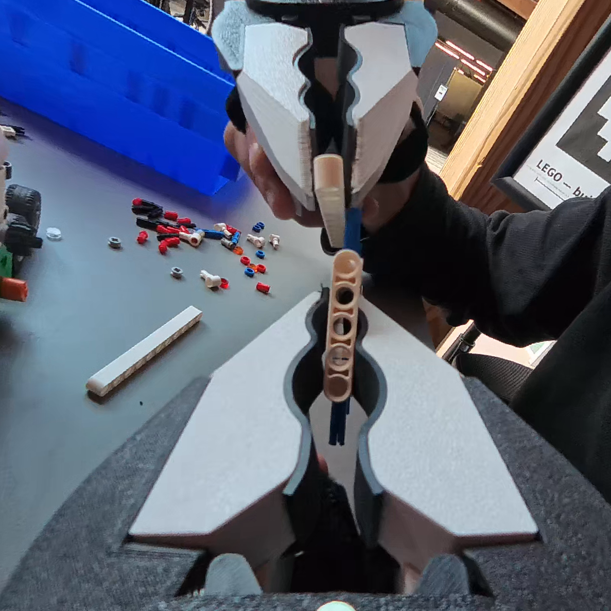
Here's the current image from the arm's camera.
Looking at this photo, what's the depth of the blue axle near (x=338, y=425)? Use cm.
12.0 cm
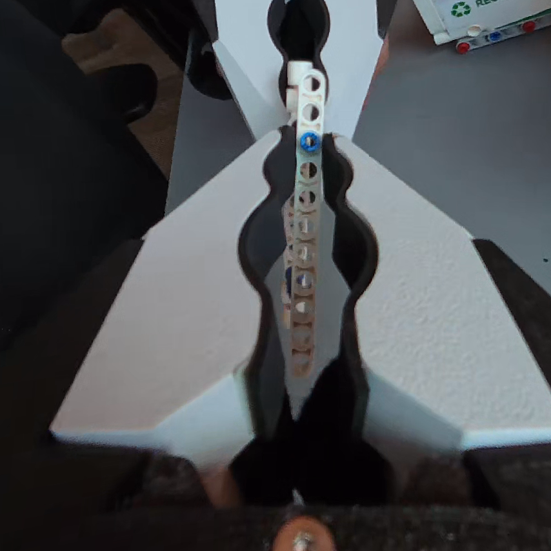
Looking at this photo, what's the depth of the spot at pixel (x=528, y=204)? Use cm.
20.6 cm
